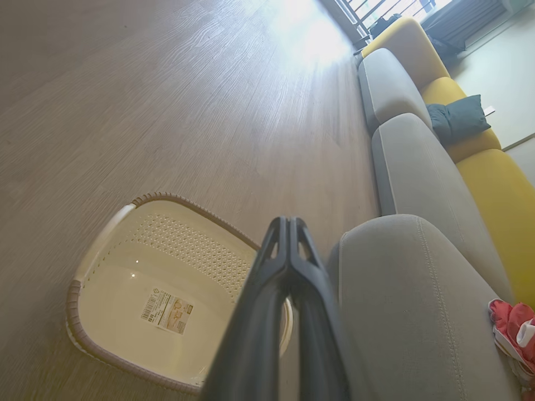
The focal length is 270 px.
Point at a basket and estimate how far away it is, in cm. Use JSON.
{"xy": [156, 284], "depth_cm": 46.6}
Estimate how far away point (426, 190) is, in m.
1.19
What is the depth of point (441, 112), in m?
1.99
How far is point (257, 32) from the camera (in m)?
1.33
